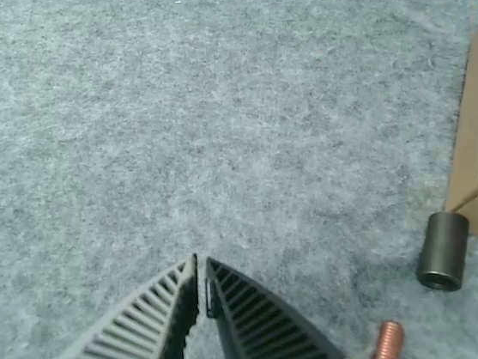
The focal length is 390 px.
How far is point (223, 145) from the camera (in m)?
0.21
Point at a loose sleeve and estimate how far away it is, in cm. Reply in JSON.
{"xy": [444, 250], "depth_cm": 17.7}
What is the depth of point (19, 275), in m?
0.19
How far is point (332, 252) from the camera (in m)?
0.19
